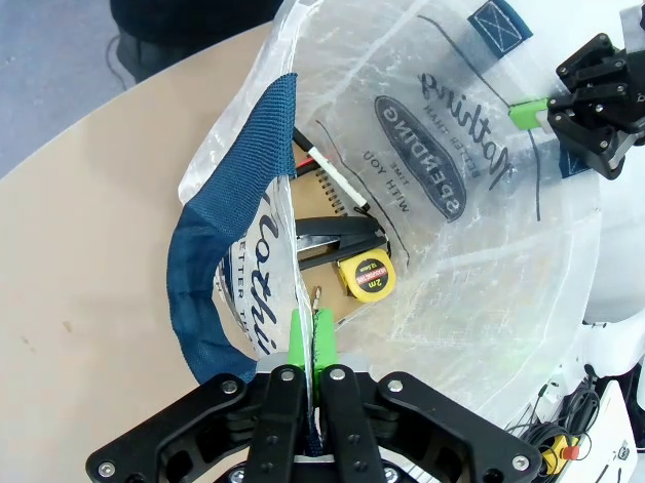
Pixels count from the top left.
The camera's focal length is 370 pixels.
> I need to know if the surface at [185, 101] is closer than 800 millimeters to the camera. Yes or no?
Yes
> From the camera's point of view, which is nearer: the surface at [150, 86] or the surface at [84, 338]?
surface at [84, 338]
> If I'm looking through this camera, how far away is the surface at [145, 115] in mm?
416
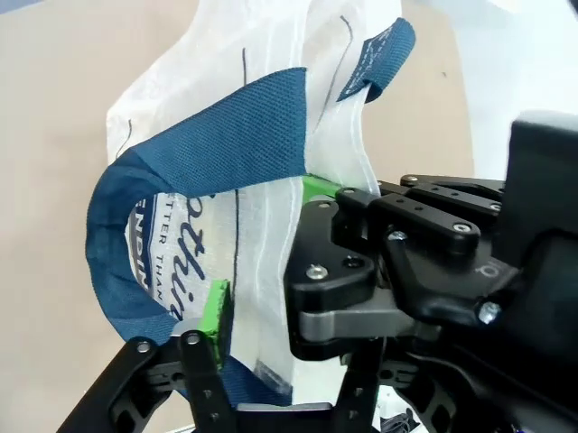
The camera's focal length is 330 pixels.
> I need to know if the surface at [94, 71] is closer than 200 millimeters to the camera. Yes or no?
No
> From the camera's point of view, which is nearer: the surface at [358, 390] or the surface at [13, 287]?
surface at [358, 390]
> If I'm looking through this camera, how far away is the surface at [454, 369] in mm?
70
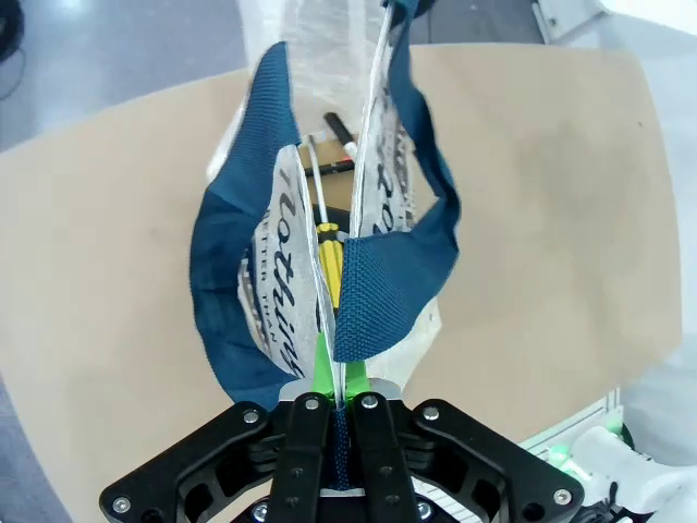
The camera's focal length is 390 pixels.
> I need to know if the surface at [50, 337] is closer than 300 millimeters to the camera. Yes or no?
No
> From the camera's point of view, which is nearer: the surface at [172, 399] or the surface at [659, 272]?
surface at [172, 399]
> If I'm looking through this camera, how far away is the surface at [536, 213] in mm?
457
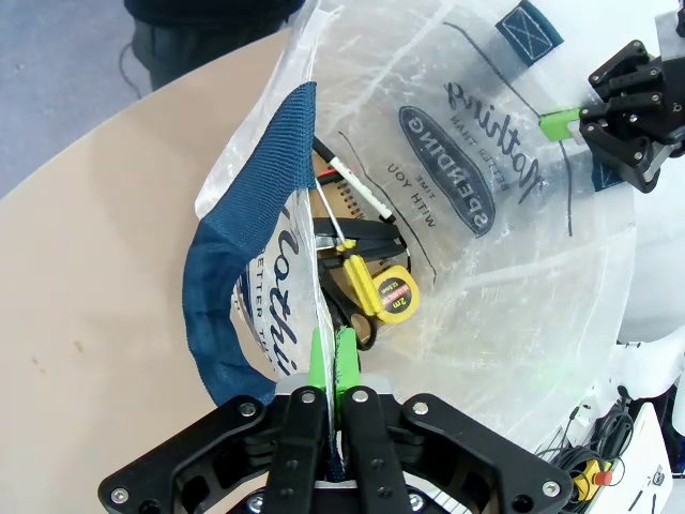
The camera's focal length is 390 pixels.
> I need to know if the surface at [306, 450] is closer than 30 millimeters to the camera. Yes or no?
No
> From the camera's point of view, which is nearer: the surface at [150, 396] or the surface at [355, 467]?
surface at [355, 467]
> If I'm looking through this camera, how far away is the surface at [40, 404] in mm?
290
